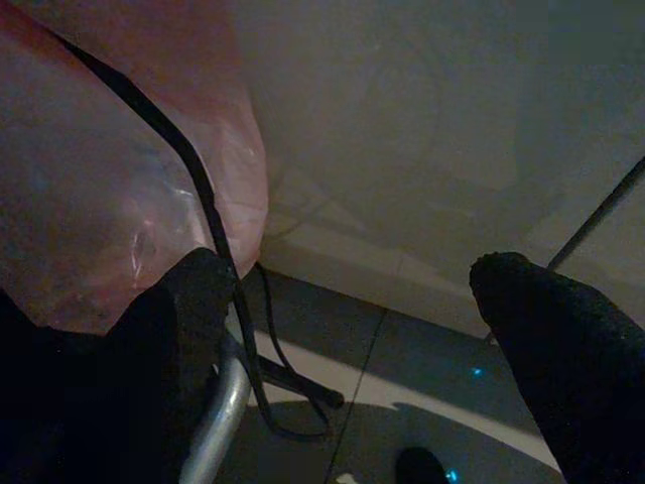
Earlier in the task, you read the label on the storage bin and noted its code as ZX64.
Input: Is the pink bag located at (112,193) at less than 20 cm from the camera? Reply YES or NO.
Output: YES
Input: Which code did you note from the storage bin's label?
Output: The code was ZX64.
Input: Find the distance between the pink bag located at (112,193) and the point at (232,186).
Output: 5.3 cm
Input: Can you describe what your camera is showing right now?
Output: In dim light, a pinkish translucent plastic bag hangs beside a pale wall above a grey tiled floor, with a dark cord, a metal tube and dark gripper fingers also in view.
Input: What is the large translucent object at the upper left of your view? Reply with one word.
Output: Bag
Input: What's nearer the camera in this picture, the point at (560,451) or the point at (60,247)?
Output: The point at (560,451)
